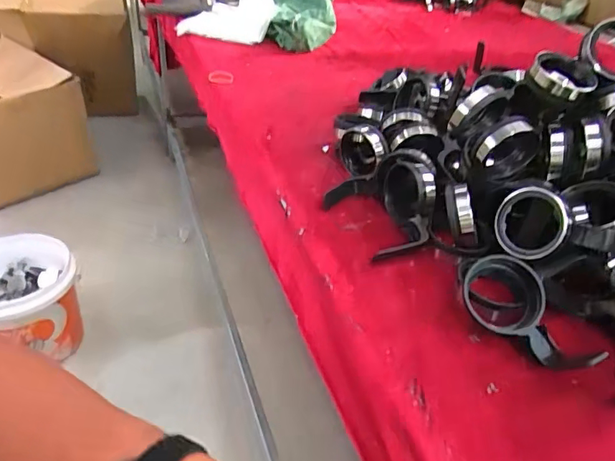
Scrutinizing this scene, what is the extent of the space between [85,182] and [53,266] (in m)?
0.812

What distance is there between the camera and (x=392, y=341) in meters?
0.413

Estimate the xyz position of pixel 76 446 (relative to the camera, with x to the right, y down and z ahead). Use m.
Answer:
(-0.118, 0.111, 0.248)

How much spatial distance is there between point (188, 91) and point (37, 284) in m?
1.219

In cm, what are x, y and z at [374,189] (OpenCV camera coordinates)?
(8.0, -4.8, 57.1)

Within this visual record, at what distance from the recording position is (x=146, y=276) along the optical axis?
5.845ft

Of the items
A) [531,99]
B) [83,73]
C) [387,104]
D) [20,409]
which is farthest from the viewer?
[83,73]

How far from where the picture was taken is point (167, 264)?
1721mm

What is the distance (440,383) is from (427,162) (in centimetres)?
27.9

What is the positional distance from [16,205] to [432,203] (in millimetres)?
2035

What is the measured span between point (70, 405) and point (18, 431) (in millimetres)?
26

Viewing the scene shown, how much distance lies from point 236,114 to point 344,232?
0.405 metres

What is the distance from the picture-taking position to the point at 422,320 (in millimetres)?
441

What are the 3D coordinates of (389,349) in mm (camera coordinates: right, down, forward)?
(69, 100, 406)

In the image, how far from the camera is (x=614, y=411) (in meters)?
0.377

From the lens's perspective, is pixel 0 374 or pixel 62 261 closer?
pixel 0 374

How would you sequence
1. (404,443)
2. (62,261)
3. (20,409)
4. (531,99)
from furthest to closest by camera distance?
(62,261) > (531,99) > (404,443) > (20,409)

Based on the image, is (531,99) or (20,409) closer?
(20,409)

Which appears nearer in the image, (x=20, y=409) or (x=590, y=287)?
(x=20, y=409)

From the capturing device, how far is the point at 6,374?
26.8 centimetres

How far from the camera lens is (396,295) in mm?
462

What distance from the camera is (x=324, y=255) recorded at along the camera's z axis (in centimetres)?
49.8

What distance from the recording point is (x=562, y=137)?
0.532m
